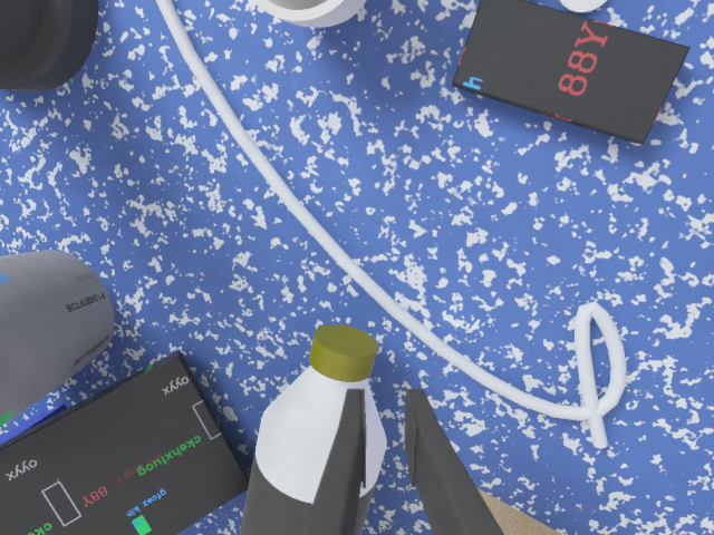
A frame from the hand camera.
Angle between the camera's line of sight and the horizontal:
70 deg
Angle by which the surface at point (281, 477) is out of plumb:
72 deg
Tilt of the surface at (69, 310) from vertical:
5 deg
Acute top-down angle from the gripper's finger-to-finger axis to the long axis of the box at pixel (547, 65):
17 deg
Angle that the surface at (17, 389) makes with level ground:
89 deg
